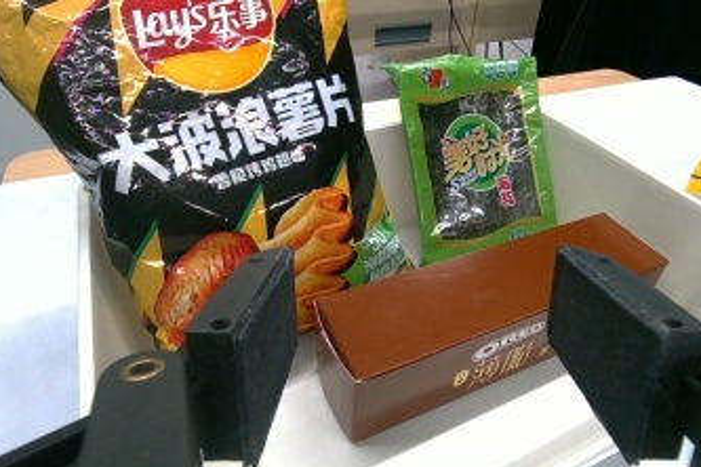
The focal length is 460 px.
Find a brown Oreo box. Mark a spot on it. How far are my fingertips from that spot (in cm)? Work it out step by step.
Where the fingertips would meet: at (418, 260), depth ≈ 11.2 cm
Brown Oreo box: at (436, 331), depth ≈ 19.8 cm
Forward = object depth − fingertip depth = 19.8 − 11.2 = 8.6 cm
Right of the fingertips ≈ 1.6 cm
Down from the fingertips ≈ 3.2 cm
Straight-line distance = √(forward² + right² + down²) = √(8.6² + 1.6² + 3.2²) = 9.3 cm
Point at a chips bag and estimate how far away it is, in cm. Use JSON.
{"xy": [468, 97], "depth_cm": 29.3}
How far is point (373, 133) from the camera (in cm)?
28.9
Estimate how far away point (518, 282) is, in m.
0.223
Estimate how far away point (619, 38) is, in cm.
142.8
